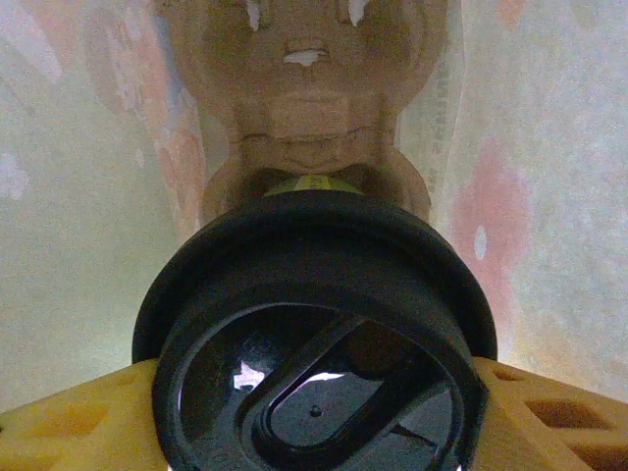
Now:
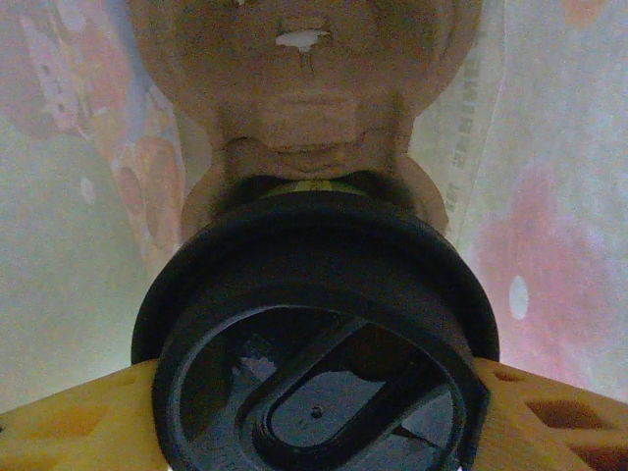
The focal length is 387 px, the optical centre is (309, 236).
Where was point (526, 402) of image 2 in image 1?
on the gripper
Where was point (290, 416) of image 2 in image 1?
moved
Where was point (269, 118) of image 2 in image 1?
[275, 109]
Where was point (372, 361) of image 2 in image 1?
moved
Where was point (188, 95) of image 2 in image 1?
[212, 93]
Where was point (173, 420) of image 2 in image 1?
on the gripper
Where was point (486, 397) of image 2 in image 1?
on the gripper
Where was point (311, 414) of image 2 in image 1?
moved
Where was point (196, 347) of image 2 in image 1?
on the gripper
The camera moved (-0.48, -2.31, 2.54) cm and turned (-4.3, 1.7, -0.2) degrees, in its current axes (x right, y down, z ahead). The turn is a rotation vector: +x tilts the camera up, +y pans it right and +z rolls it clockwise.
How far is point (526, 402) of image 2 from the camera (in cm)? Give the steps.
In image 1: it moves with the camera, so can't triangulate
Estimated depth ~ 6.8 cm
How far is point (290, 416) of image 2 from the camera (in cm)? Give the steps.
In image 1: it moved, so can't triangulate
Estimated depth ~ 8.5 cm
